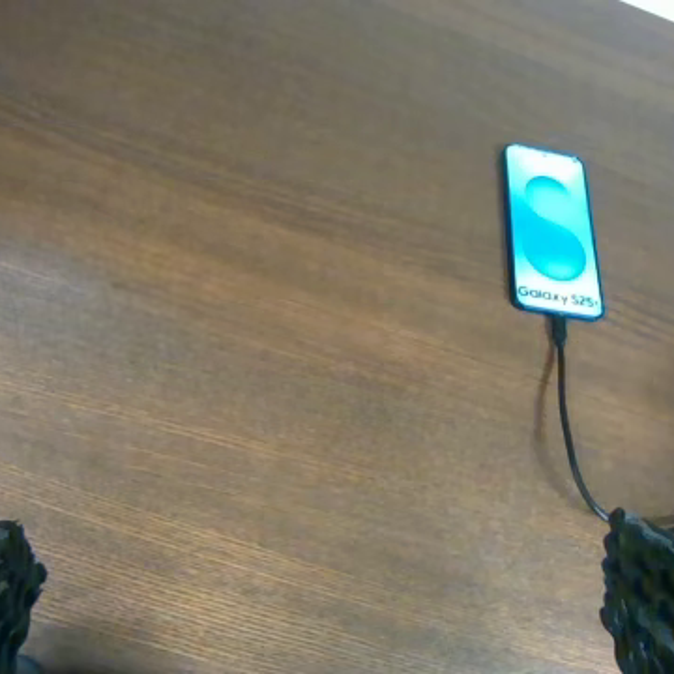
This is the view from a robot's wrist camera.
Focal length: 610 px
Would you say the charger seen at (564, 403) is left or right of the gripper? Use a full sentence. To center on the charger seen at (564, 403), the arm must translate right.
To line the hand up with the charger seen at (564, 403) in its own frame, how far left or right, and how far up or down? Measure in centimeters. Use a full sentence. To line the gripper up with the charger seen at (564, 403) in its own frame, it should move 17.3cm right and 16.3cm down.
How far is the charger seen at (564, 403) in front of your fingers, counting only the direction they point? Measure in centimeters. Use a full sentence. Only counting the approach direction, the charger seen at (564, 403) is forward of the fingertip plane by 30.3cm.
